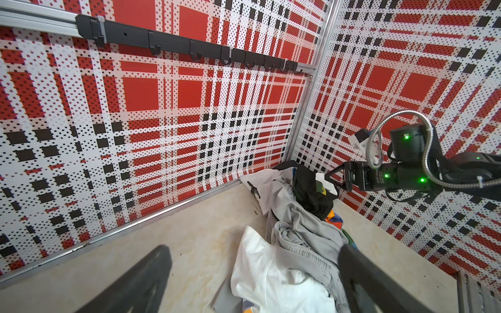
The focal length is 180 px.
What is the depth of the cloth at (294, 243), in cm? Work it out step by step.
True size ≈ 14.6 cm
Edge pixels: (277, 257), (325, 221)
Size in pixels = sqrt((325 - 277)^2 + (257 - 221)^2) = 60 px
Distance = focal length * true size / size in pixels = 180 * 14.6 / 60 = 43.8 cm
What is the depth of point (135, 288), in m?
0.069
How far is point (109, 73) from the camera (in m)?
0.344
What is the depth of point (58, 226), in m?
0.414
